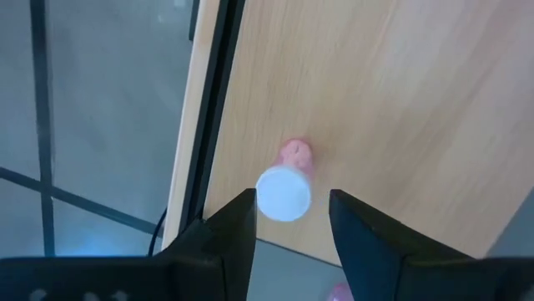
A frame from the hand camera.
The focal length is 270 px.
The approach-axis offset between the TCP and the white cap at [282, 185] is 0.012 m.
